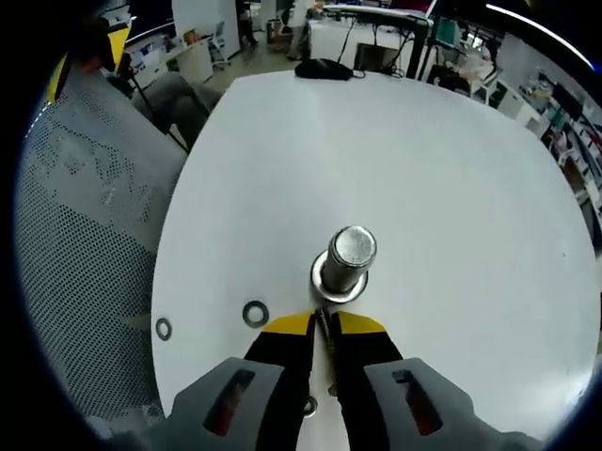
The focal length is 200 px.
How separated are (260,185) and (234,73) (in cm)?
352.0

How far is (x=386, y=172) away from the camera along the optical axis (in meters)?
0.18

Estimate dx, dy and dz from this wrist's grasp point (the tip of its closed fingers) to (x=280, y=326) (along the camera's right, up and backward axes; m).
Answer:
(-0.027, 0.006, 0.040)

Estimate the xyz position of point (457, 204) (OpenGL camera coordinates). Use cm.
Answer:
(15.0, 2.3, -16.8)

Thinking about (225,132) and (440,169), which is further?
(225,132)

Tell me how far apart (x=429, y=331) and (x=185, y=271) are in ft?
0.65

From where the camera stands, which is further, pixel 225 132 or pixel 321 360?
pixel 225 132

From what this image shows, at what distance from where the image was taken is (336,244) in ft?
0.25

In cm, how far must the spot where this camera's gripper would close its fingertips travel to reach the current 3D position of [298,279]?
3.0

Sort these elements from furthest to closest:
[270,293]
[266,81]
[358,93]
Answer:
[266,81] > [358,93] > [270,293]

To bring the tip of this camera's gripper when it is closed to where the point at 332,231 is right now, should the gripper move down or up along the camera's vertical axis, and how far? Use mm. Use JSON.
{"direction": "up", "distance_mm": 51}

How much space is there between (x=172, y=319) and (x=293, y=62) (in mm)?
3661

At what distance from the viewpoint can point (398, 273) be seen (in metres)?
0.14

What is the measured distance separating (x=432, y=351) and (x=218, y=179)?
24.3 cm

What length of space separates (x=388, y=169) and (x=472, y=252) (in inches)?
4.67

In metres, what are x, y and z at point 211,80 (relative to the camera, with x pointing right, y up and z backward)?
(-1.714, 2.445, -2.319)

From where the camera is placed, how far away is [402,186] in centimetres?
17.6

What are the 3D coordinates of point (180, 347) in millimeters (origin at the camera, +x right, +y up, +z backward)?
(-103, -94, -107)

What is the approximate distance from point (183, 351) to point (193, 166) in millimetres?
192

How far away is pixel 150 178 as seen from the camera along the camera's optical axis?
168 millimetres

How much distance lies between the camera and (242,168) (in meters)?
0.19

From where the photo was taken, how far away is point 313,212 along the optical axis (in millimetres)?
162

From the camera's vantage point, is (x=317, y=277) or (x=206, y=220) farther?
(x=206, y=220)

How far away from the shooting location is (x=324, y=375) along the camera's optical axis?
0.10 m

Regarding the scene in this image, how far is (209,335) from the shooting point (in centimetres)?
11.4

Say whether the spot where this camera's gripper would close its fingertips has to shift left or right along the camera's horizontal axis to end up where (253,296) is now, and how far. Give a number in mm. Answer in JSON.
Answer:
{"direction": "left", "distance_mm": 54}

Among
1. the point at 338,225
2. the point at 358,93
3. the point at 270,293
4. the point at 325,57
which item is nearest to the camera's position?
the point at 270,293
